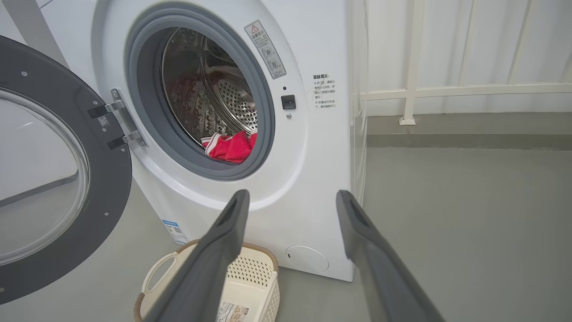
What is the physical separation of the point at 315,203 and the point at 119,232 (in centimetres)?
86.4

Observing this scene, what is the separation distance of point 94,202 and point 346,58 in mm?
544

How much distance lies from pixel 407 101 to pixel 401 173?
326 mm

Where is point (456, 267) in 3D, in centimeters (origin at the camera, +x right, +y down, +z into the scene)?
(41.8, 25.4, 51.9)

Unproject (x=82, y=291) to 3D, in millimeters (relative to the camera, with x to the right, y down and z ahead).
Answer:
(-620, 389, 631)

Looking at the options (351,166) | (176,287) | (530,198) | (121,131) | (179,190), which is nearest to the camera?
(176,287)

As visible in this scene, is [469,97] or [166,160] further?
[469,97]

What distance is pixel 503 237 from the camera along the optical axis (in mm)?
564

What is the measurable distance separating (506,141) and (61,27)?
57.20 inches

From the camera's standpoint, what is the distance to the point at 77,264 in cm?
42.7

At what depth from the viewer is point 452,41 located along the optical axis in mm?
825

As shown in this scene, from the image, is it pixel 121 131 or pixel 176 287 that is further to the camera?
pixel 121 131

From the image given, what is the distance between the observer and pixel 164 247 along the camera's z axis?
74.0 centimetres

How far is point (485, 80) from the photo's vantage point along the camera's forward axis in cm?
85.6

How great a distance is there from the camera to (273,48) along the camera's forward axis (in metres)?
0.305

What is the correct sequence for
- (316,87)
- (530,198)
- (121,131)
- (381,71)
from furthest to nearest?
(381,71) > (530,198) > (121,131) > (316,87)

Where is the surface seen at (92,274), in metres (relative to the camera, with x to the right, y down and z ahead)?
(-0.632, 0.361, 0.684)

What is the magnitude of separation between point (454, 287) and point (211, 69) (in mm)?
859

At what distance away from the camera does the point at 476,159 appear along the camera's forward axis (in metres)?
0.880

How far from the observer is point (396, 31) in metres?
0.845

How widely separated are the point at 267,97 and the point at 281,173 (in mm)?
147

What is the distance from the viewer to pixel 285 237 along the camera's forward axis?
491 millimetres

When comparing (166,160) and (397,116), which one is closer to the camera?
(166,160)
